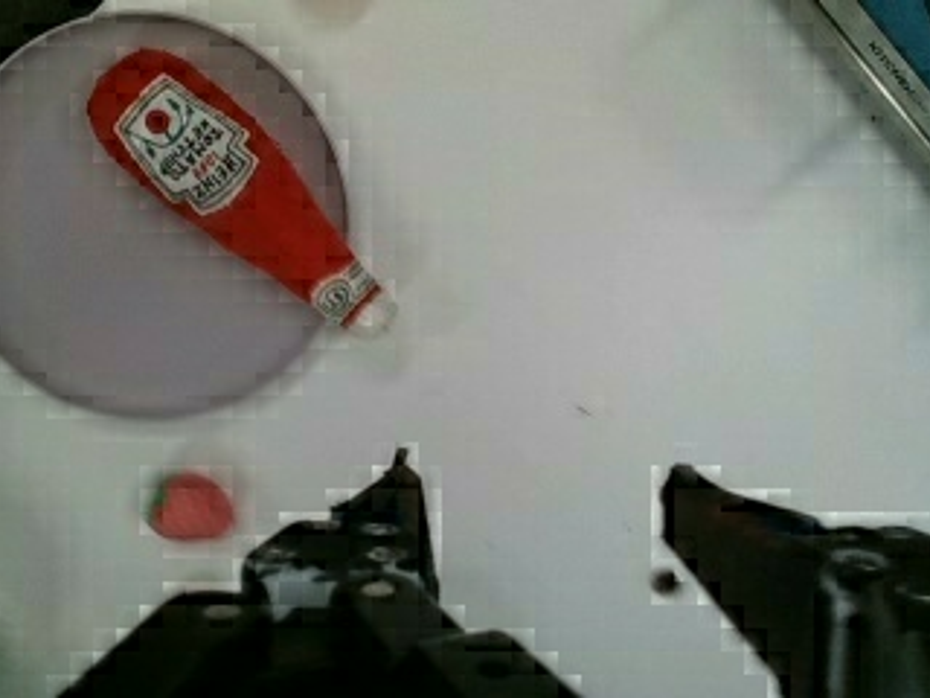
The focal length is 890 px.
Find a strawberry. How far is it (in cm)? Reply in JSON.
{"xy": [190, 507], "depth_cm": 53.9}
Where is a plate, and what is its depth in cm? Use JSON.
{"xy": [56, 292], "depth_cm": 54.2}
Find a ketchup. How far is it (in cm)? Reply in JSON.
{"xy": [225, 181], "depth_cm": 50.4}
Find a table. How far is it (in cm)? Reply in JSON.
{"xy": [643, 263], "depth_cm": 56.6}
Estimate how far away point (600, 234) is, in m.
0.56
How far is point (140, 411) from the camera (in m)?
0.55
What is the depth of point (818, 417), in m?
0.56
